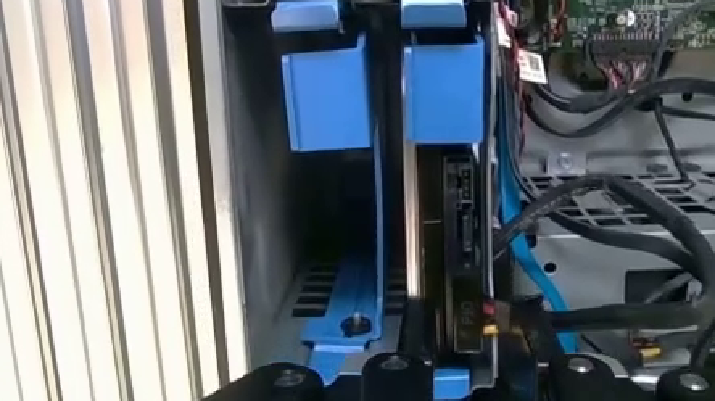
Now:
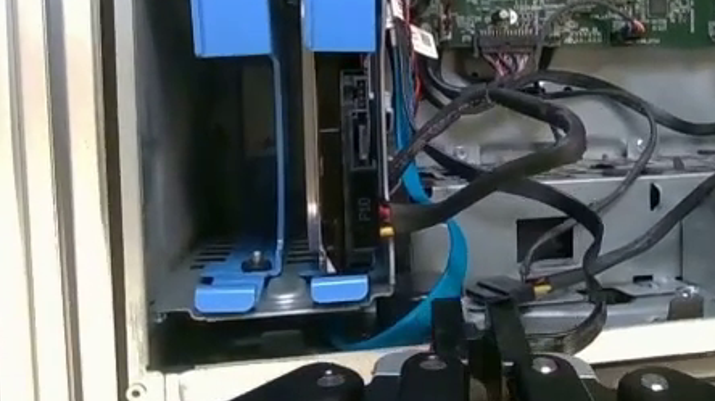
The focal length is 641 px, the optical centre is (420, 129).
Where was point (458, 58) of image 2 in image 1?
[566, 60]
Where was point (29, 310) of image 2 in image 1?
[147, 300]
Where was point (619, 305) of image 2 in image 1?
out of view
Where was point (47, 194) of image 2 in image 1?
[157, 195]
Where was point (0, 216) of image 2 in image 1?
[116, 215]
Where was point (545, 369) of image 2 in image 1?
on the gripper
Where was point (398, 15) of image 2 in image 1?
[505, 43]
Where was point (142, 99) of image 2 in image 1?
[239, 195]
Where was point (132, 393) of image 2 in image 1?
out of view
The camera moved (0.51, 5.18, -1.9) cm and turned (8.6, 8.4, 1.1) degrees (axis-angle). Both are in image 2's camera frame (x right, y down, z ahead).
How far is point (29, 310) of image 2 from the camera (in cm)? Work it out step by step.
Same point in image 1: (147, 300)
Lens distortion: small
Corrected for the turn = (147, 300) rotated by (-8.6, -8.4, -1.1) degrees = (12, 435)
Shift in y = 435 - 310 = 125 px
Pixels from centre = 435 - 129 = 306 px
Depth = (focal length * move down - pixels from centre * move ahead) / shift = (641 * 5.18 - 306 * (-1.9)) / 125 = (3320.38 - (-581.4)) / 125 = 3901.78 / 125 = 31.2 cm
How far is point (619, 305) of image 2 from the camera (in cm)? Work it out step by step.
Same point in image 1: out of view, so can't triangulate
Depth by eye: about 24.1 cm
